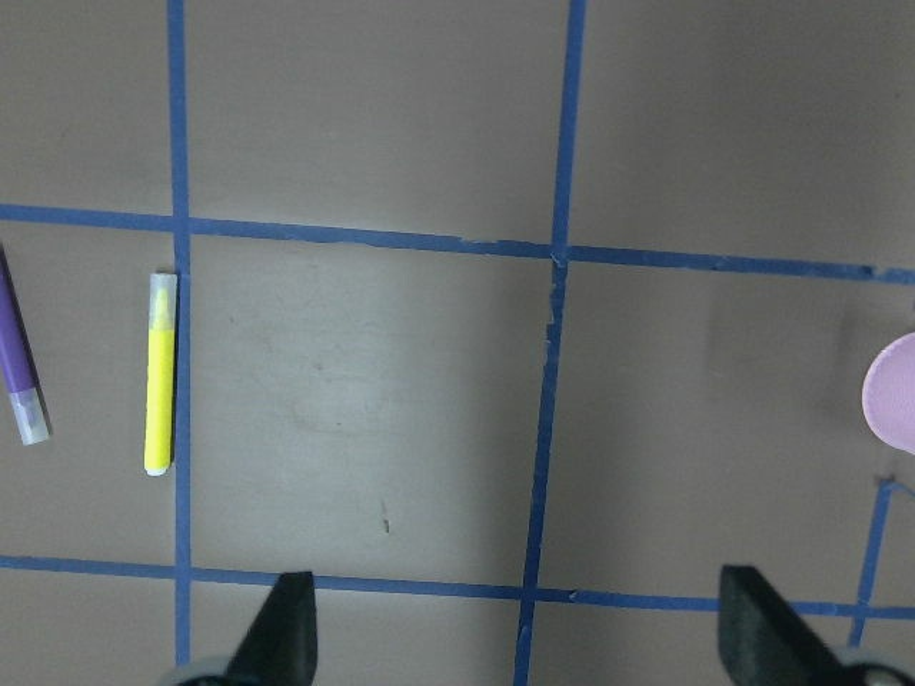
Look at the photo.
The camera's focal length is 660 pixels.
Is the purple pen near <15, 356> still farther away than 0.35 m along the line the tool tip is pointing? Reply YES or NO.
NO
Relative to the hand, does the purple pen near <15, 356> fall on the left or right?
left
